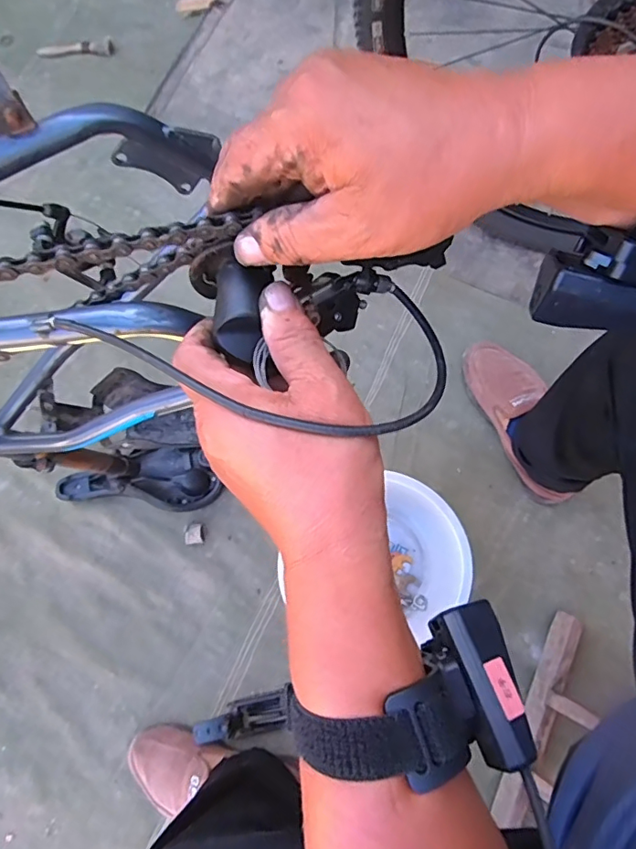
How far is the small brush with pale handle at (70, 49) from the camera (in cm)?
100.5
